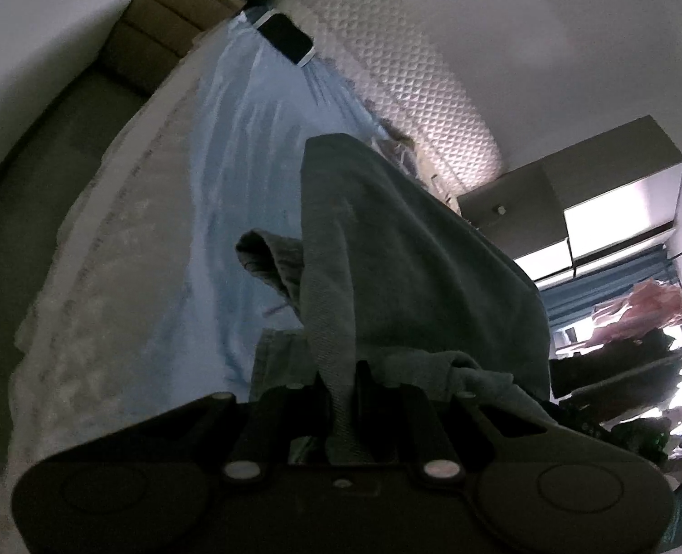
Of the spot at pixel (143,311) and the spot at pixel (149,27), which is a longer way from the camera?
the spot at pixel (149,27)
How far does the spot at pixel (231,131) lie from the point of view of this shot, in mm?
730 mm
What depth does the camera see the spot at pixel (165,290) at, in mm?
482 mm
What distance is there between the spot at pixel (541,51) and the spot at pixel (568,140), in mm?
678 mm
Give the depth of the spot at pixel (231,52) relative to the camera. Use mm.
853 mm
